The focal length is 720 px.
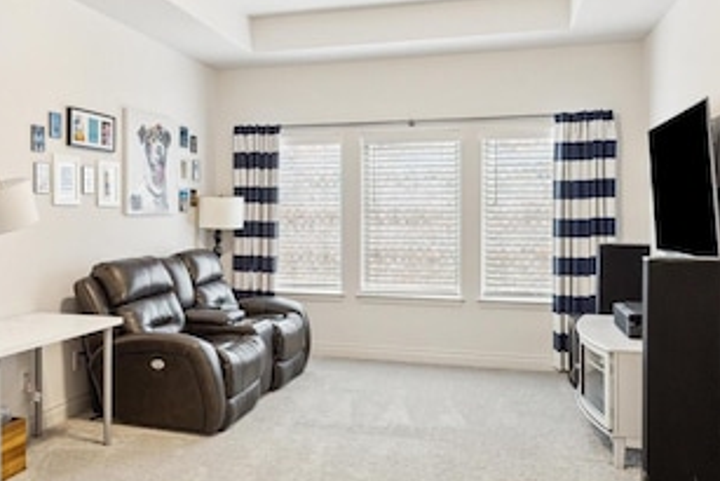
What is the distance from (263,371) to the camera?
4967 mm

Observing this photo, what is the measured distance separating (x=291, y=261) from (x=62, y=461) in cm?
336

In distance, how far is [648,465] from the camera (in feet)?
12.0

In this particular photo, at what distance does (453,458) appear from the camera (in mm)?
4019

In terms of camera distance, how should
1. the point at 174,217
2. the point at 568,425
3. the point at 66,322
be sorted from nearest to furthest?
the point at 66,322 < the point at 568,425 < the point at 174,217

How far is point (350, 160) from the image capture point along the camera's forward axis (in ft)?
21.7

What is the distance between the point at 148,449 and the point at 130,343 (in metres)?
0.68

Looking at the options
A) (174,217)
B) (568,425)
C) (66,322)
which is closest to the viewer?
(66,322)

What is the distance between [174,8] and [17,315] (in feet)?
7.46

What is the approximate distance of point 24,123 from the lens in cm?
405

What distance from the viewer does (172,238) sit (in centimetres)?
601

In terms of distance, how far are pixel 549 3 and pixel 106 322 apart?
3.97 m

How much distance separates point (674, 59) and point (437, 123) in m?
2.00

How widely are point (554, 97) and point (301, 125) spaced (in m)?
2.18

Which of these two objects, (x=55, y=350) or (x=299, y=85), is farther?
(x=299, y=85)

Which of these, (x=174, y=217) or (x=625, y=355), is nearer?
(x=625, y=355)

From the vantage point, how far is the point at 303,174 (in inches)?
265

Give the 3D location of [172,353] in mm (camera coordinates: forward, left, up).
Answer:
(4248, 1137, -675)

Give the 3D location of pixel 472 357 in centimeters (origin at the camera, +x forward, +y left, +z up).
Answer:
(639, -93, -100)

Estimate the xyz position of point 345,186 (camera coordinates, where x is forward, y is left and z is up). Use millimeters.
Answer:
(6635, 157, 494)

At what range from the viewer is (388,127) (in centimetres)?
653

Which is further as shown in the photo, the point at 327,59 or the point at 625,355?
the point at 327,59

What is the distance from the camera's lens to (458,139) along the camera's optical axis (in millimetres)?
6412
